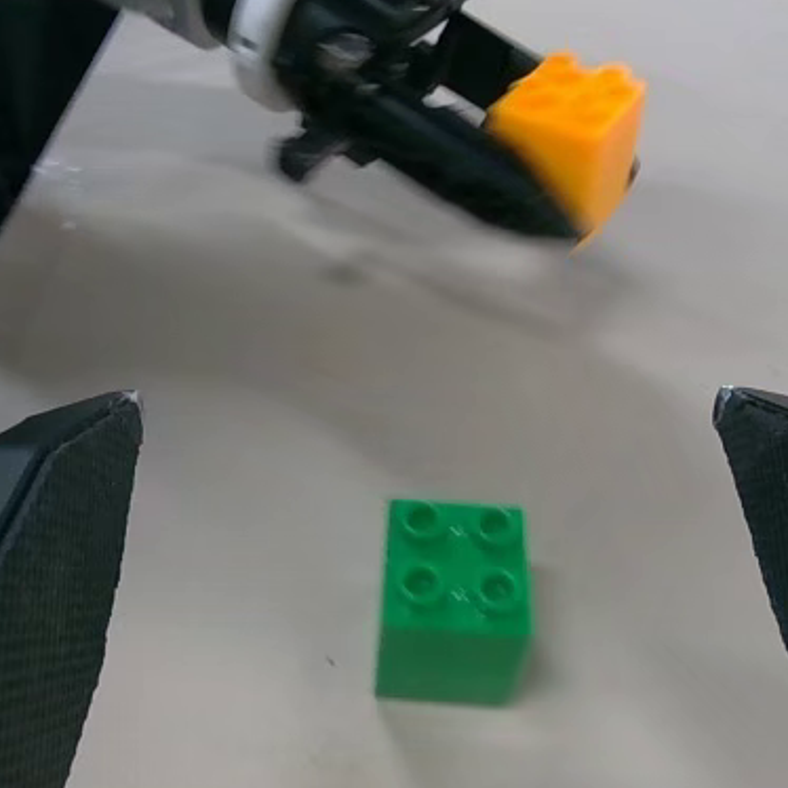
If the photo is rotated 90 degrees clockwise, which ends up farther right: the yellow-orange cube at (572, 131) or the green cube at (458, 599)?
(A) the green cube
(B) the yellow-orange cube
(B) the yellow-orange cube
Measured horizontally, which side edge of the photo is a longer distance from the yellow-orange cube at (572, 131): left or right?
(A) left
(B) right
(A) left
